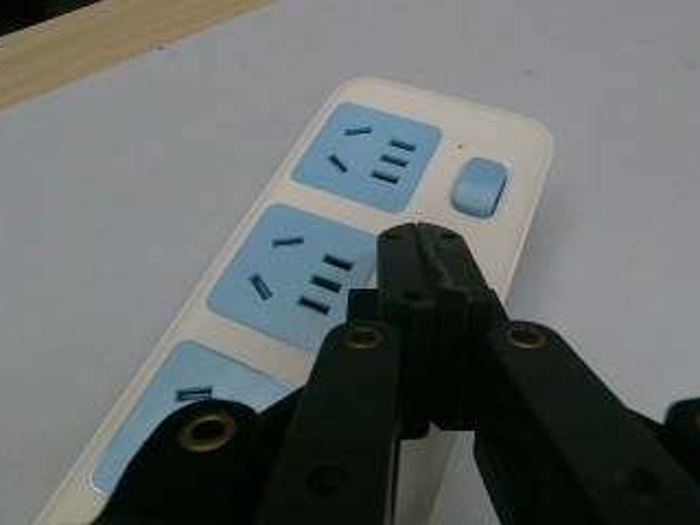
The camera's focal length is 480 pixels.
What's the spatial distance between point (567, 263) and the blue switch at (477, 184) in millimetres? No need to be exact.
44 mm

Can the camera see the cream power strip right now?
yep

